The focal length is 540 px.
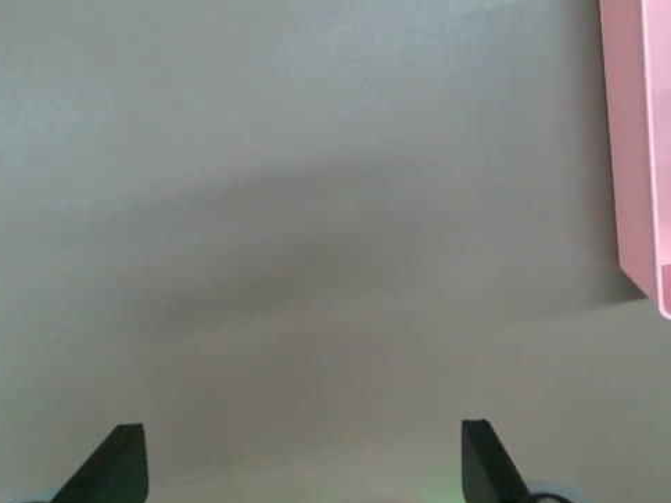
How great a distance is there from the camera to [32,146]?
1.874ft

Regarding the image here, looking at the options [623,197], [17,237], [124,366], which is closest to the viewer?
[623,197]

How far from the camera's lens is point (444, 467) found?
666mm

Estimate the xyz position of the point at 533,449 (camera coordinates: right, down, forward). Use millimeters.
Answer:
(239, 240, 650)

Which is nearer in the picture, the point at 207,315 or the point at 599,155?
the point at 599,155

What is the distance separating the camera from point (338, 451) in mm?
667

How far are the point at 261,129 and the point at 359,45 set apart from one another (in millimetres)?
130

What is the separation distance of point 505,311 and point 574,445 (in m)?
0.199

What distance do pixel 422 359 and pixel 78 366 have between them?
412 mm

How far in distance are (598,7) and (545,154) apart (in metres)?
0.145

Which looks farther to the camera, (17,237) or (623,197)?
(17,237)

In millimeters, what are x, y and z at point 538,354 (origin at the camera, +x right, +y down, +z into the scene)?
(232, 117, 611)

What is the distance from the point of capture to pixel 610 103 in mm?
513

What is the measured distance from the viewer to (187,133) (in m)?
0.557

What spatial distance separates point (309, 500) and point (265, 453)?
0.291 ft

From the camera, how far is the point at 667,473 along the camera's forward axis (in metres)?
0.649

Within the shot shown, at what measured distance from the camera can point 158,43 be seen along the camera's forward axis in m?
0.530

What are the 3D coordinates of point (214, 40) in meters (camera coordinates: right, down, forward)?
(-0.120, -0.210, 0.526)

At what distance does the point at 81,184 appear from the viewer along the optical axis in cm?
58.1

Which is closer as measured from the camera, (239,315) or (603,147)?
(603,147)

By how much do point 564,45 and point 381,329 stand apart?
1.150 feet

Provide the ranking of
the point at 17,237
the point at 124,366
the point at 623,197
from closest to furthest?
1. the point at 623,197
2. the point at 17,237
3. the point at 124,366

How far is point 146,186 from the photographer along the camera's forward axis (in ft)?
1.894
